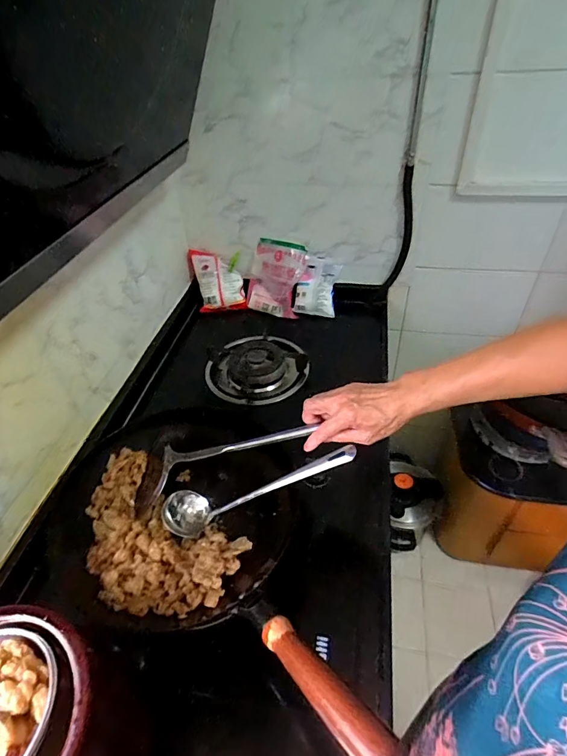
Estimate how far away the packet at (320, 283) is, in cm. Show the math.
Edges: (321, 257), (312, 316)
Physical size ~ 16.5 cm
Size in the image = sqrt((321 - 312)**2 + (316 - 257)**2) = 60 px
Focal length ~ 410 px
Depth = focal length * physical size / size in the image = 410 * 16.5 / 60 = 112.8 cm
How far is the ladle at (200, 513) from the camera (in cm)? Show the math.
Edges: (161, 510), (355, 457)
Physical size ~ 28.3 cm
Size in the image = sqrt((355 - 161)**2 + (510 - 457)**2) = 201 px
Depth = focal length * physical size / size in the image = 410 * 28.3 / 201 = 57.7 cm
